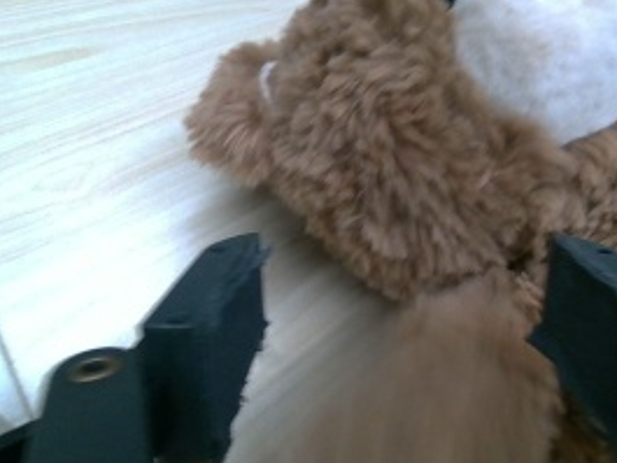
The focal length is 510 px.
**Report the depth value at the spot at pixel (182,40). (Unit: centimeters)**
~24.9 cm.

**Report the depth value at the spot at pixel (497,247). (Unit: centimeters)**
~12.6 cm.

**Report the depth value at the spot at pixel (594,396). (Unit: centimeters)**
~7.4 cm.

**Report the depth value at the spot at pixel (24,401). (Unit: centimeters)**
~15.2 cm.

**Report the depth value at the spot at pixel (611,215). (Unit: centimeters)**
~11.6 cm.

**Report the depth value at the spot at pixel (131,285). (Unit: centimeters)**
~17.7 cm.

